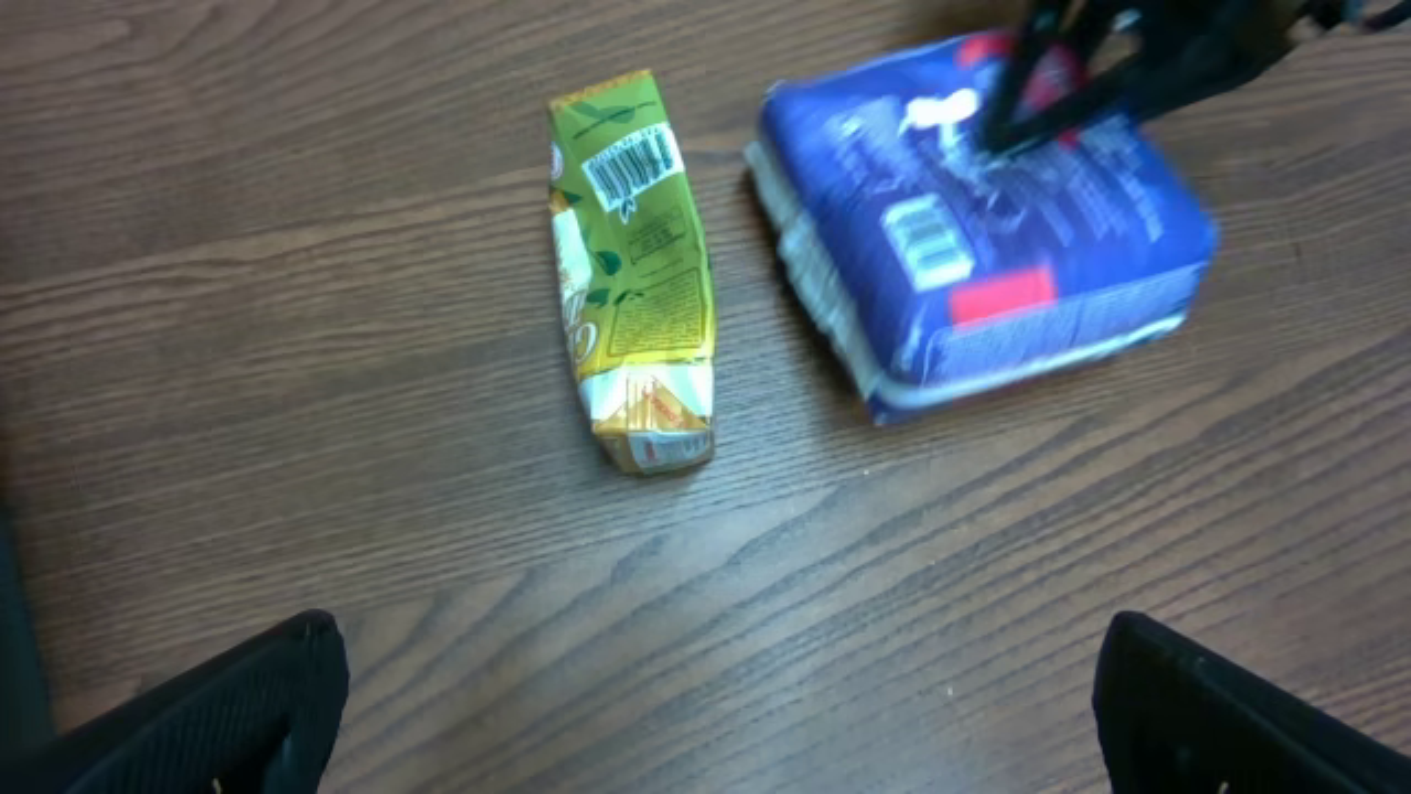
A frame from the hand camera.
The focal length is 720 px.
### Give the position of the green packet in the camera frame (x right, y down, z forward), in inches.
-1.0, -2.1, 9.4

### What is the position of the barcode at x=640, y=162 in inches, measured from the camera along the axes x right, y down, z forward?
-0.9, -3.1, 9.4

